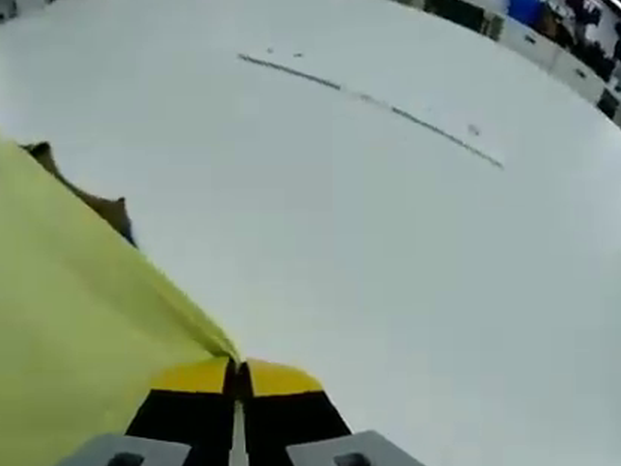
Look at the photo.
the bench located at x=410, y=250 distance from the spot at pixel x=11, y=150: 32 cm
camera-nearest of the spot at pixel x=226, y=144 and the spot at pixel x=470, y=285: the spot at pixel x=470, y=285
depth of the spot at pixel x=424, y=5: 235 cm
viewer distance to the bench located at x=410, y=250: 17 cm
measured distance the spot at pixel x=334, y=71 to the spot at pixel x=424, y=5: 308 cm
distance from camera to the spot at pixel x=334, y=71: 30 cm
